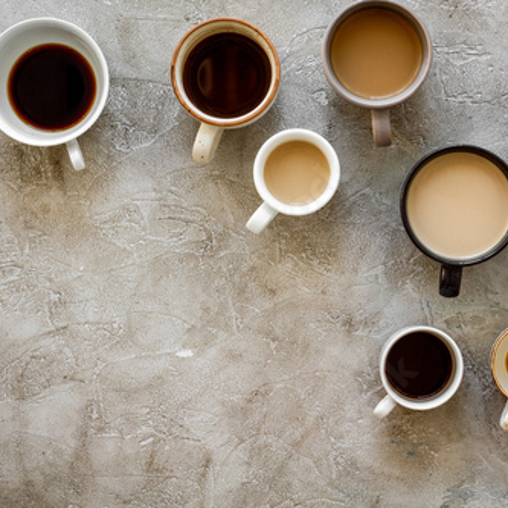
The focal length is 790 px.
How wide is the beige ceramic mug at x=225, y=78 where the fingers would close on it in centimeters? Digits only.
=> 8.6
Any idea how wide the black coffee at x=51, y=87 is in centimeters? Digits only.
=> 7.0
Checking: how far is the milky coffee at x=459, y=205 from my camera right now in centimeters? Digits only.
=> 62.7
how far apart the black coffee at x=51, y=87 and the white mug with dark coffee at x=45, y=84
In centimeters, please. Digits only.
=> 0.5
